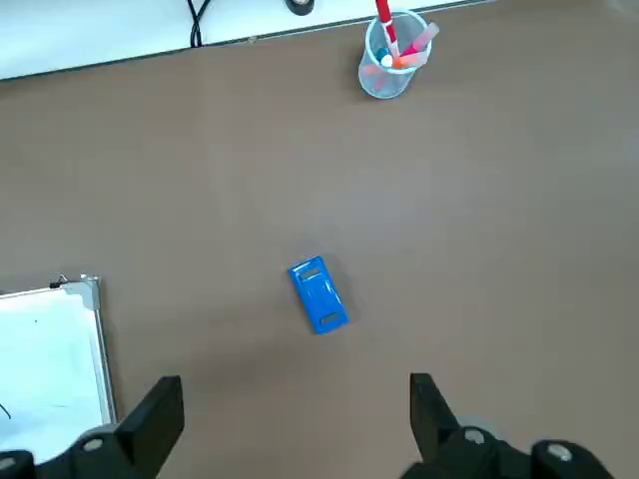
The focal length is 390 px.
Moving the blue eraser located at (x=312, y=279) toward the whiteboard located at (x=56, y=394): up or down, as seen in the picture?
down
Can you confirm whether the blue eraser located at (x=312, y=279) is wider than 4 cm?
yes
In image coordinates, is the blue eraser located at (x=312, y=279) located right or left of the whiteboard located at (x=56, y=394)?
right
